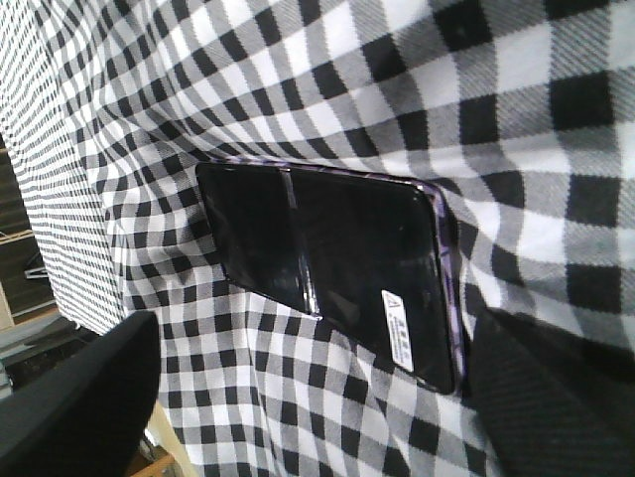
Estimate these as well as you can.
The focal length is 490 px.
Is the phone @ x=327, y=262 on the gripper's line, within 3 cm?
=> Yes.
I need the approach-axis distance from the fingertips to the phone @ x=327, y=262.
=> 2.8 in.
